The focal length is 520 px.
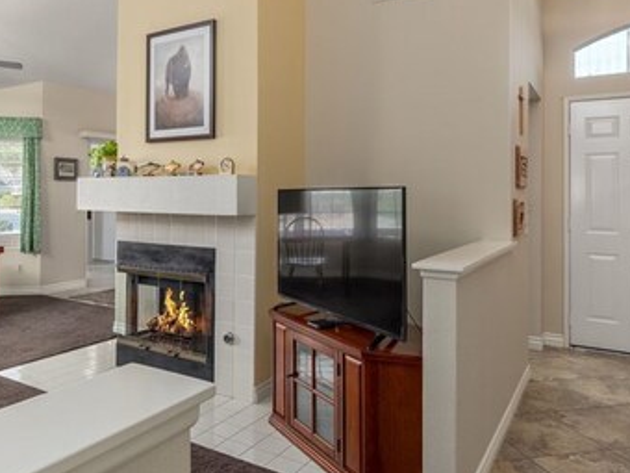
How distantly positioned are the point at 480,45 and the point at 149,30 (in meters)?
2.17

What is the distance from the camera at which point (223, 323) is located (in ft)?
10.6

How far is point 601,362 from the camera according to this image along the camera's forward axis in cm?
422

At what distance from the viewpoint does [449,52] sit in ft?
10.1

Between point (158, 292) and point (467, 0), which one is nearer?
point (467, 0)

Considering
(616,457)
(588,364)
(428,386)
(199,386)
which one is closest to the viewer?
(199,386)

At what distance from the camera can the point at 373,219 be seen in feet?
7.79

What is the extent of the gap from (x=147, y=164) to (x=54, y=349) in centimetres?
177

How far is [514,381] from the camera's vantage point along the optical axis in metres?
3.22

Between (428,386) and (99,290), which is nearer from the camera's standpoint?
(428,386)

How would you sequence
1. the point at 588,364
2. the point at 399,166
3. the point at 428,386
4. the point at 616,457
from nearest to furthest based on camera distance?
the point at 428,386 < the point at 616,457 < the point at 399,166 < the point at 588,364

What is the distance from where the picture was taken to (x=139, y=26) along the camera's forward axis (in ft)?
11.3

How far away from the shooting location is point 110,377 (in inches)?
33.2

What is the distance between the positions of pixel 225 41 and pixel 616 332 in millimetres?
3695

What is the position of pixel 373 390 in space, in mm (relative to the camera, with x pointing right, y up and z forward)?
(222, -621, 2228)

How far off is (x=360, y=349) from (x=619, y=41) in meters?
3.62

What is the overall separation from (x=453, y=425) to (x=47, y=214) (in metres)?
5.82

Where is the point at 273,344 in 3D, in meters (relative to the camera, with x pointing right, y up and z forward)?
(-0.25, -0.60, 2.97)

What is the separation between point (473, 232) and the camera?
10.1 ft

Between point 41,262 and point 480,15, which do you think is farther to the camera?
point 41,262

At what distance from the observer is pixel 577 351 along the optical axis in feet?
14.7

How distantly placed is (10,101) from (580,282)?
6463 mm

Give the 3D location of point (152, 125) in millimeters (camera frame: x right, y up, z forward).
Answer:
(-1140, 778, 3440)
